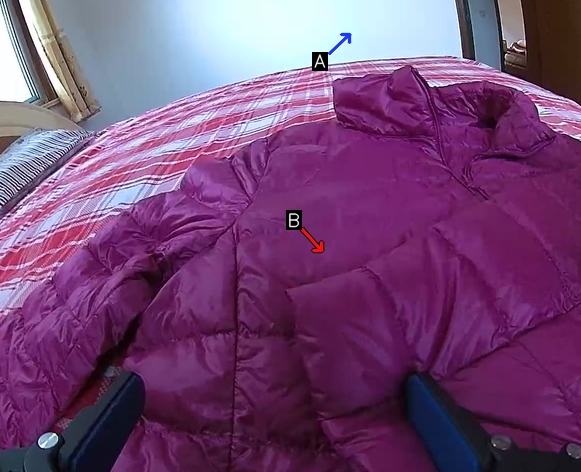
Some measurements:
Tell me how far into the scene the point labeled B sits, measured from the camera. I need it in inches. 5.9
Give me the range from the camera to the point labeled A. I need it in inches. 66.9
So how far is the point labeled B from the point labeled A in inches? 82.1
